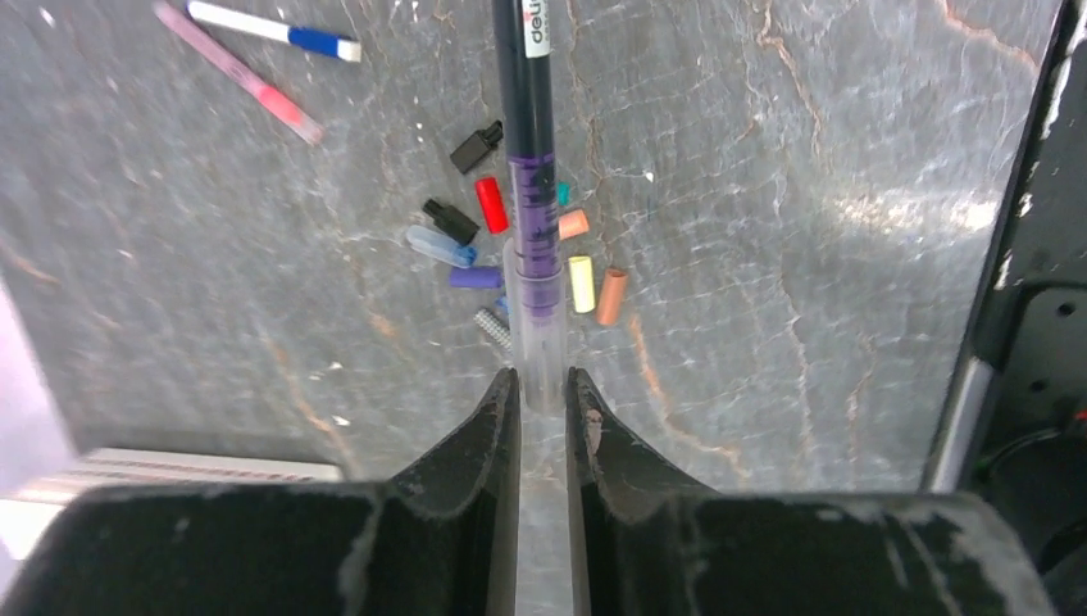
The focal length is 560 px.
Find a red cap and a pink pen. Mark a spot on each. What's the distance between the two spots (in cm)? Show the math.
Red cap: pixel (489, 193), depth ≈ 30.8 cm
Pink pen: pixel (277, 103), depth ≈ 32.2 cm
Offset in the image plane ≈ 13.8 cm
Depth offset = 32.2 - 30.8 = 1.4 cm
Total distance = sqrt(offset in the image plane^2 + depth offset^2) = sqrt(13.8^2 + 1.4^2) = 13.9 cm
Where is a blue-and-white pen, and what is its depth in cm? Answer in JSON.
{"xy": [326, 44], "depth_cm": 29.7}
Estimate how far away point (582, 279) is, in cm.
31.1
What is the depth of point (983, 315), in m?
0.268
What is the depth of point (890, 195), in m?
0.261
